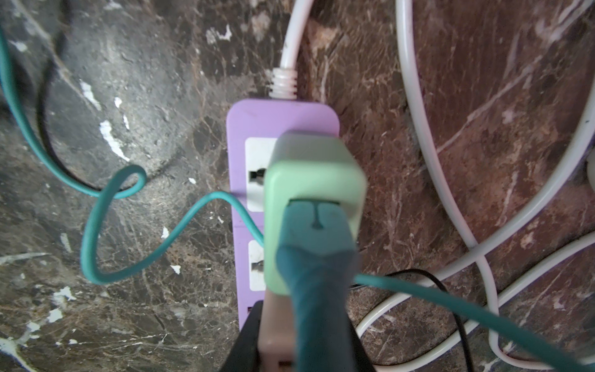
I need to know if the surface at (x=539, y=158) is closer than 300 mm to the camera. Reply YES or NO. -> YES
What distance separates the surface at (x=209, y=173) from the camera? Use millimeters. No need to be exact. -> 124
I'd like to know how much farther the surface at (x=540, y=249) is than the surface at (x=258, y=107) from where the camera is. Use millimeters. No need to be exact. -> 94
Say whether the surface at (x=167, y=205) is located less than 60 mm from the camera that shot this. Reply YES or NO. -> NO
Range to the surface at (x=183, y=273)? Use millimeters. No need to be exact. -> 150
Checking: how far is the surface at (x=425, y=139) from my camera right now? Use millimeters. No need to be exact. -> 124
